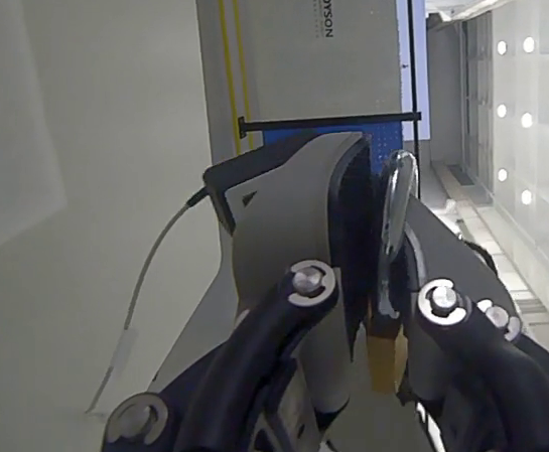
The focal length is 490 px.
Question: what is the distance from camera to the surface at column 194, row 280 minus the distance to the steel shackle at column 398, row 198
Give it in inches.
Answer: 20.9 inches

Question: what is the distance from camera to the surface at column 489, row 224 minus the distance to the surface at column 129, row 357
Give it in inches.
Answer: 259.4 inches

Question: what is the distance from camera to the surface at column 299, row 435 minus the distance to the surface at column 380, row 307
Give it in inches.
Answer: -1.1 inches

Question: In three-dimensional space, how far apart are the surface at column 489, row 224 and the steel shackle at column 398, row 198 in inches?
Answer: 303.0 inches

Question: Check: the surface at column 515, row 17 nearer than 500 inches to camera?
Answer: Yes

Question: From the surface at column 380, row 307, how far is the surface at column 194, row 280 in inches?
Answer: 21.0 inches

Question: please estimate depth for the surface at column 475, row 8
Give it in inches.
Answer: 240.8 inches

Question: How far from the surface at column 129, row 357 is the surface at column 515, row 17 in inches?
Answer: 295.1 inches

